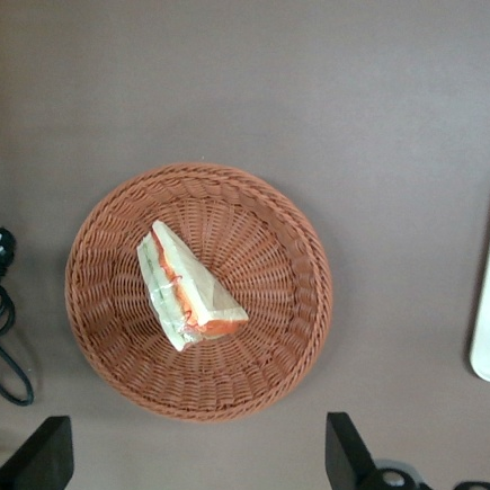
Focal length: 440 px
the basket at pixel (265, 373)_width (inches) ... 11
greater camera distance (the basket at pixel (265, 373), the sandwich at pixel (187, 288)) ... basket
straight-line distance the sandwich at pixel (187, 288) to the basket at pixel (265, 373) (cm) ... 16
